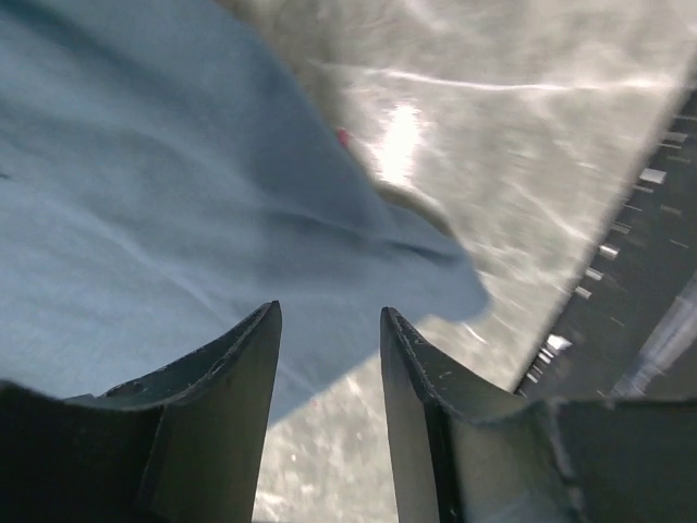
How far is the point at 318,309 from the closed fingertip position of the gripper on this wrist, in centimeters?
6.3

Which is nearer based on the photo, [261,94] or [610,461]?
[610,461]

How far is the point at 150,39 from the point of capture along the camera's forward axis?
0.147 meters

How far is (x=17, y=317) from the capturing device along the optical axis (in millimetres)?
199

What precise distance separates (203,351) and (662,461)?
0.089 meters

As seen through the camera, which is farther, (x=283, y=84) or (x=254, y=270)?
(x=254, y=270)

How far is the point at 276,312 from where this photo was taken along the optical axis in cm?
14.0

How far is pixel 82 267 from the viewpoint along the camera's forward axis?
7.46 inches

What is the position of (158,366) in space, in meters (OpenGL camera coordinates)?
(-0.099, -0.054, -0.222)

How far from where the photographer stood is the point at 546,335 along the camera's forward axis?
23.2 cm

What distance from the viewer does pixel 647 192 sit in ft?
0.629

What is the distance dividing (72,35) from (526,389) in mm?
275

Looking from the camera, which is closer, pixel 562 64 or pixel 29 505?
pixel 29 505

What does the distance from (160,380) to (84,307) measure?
14.9 centimetres

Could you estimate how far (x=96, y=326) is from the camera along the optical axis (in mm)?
206

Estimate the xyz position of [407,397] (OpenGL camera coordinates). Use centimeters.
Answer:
(1.2, -2.6, -8.3)

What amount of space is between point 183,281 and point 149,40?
0.324ft

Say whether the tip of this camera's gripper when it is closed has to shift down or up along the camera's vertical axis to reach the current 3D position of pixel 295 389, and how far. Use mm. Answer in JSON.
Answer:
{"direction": "down", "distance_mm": 52}

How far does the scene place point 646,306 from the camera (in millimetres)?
224

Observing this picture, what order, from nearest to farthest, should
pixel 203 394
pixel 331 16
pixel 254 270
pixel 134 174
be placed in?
1. pixel 203 394
2. pixel 331 16
3. pixel 134 174
4. pixel 254 270

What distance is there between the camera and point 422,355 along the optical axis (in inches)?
3.84

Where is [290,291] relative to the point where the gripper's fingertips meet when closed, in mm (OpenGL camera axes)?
(-21, 5, -53)

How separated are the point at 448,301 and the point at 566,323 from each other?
70 millimetres

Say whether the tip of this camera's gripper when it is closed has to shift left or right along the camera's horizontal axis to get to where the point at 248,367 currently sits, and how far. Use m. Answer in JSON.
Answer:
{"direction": "left", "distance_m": 0.018}

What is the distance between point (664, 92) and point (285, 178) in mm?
157

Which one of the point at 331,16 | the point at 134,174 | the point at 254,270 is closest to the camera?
the point at 331,16

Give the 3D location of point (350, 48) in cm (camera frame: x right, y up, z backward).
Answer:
(0.1, 7.8, -15.3)
